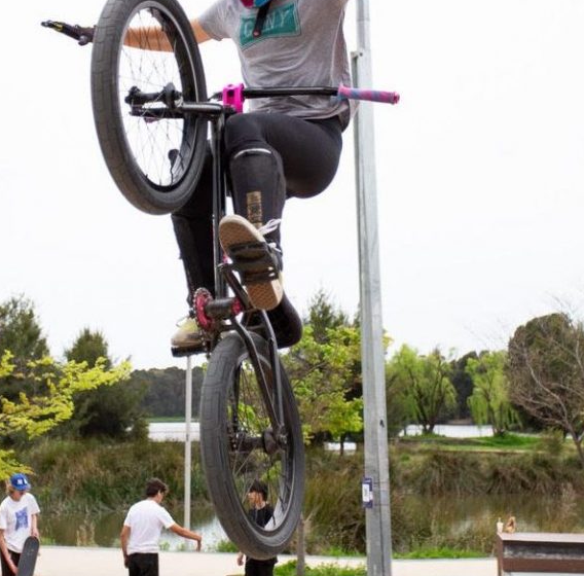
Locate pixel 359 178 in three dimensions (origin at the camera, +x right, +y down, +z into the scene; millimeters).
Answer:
(1086, -1768, 18252)

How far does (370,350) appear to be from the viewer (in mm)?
18042

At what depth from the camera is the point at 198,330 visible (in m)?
4.51

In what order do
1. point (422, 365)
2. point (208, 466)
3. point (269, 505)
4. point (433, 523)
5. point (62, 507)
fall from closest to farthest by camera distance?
point (208, 466)
point (269, 505)
point (433, 523)
point (62, 507)
point (422, 365)

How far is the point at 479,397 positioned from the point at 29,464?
36912 millimetres

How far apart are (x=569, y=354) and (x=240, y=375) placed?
2481 cm

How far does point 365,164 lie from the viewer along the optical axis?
60.1ft

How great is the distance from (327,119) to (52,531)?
28.0 meters

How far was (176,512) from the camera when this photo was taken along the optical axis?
1367 inches

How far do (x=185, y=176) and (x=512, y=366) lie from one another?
84.1 feet

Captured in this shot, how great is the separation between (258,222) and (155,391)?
51775mm

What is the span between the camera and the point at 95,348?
5248 cm

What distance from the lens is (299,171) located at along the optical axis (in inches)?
171

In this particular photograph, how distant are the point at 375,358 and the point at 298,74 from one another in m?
13.8

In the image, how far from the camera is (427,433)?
65.8 m

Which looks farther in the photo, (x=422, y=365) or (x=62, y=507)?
(x=422, y=365)

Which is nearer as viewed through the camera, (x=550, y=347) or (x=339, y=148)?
(x=339, y=148)

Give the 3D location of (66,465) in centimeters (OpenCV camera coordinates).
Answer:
(-763, 599, 3809)

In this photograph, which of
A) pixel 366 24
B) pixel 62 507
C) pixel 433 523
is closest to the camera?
pixel 366 24

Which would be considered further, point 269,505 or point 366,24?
point 366,24

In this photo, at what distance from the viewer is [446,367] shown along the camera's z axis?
6843 cm

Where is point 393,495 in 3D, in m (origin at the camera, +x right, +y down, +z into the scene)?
(2.46, 5.05, 27.83)

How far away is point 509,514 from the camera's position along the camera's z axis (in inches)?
1214
